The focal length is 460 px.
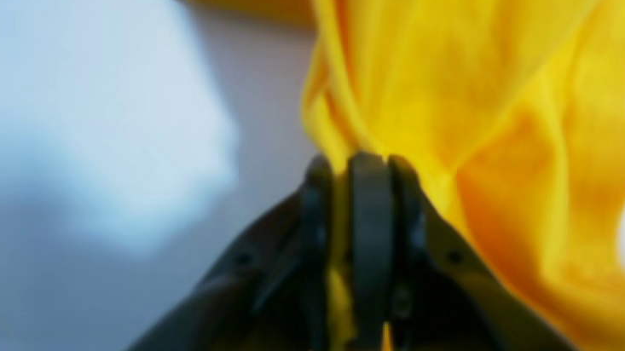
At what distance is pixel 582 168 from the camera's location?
15.1cm

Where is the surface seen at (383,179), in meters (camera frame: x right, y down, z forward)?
(0.015, 0.001, 0.098)

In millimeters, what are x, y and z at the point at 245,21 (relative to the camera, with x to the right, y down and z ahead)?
(-23, -53, 169)

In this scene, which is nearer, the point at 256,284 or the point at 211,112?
the point at 256,284

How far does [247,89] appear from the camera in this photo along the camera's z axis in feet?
0.524

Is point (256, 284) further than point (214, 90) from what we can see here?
No

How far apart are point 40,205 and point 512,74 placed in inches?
6.03

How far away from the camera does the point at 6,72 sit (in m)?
0.171

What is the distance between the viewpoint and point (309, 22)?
0.166 meters

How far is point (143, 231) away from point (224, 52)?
2.58 inches

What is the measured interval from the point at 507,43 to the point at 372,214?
0.087 metres

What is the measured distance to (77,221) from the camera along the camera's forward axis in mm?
151

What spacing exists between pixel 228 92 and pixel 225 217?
43 millimetres

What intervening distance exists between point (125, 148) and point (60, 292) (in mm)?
48

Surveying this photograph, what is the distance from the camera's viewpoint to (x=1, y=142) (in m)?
0.163

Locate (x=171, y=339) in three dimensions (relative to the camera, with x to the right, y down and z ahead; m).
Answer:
(-0.020, 0.024, 0.067)

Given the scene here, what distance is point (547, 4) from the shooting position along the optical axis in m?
0.147

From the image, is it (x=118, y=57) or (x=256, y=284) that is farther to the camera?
(x=118, y=57)

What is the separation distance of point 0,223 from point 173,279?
5.8cm

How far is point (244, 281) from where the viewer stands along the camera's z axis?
3.13 inches

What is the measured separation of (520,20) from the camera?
0.146 m
